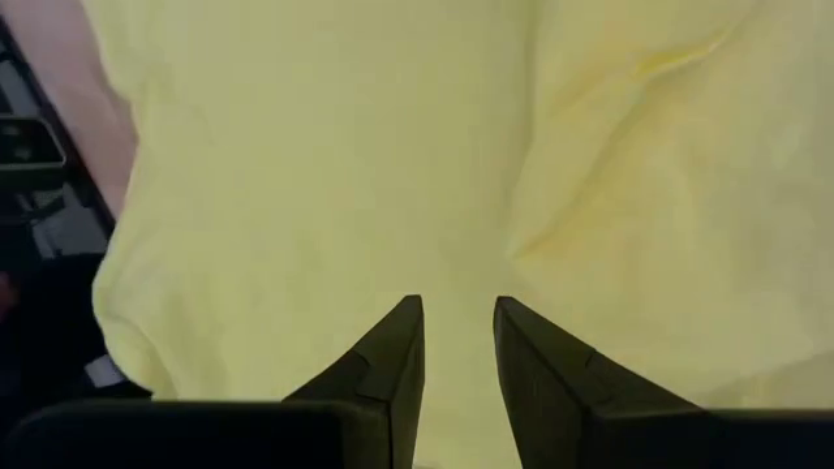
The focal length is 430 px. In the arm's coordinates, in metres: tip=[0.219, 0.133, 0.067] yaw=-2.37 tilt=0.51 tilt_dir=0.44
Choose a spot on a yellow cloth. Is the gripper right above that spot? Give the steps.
Yellow cloth: pixel (551, 151)
Going straight down, the gripper lands at: (530, 250)
Gap right in the image ~ 0.007 m
Gap up in the image ~ 0.040 m
Image right, in the arm's axes = (cos(yaw), sin(yaw)) = (cos(-2.37), sin(-2.37)) = (-0.717, -0.697)
Image up, in the arm's axes = (-sin(yaw), cos(yaw)) = (0.697, -0.717)
Move = gap right * image right + gap up * image up = 0.007 * (-0.717, -0.697) + 0.040 * (0.697, -0.717) = (0.023, -0.034) m
Target = tip + move = (0.219, 0.133) + (0.023, -0.034) = (0.242, 0.099) m
Distance to move = sqrt(0.023**2 + (-0.034)**2) = 0.041 m
Lined up (within 0.02 m)? 0.041 >= 0.02, so no
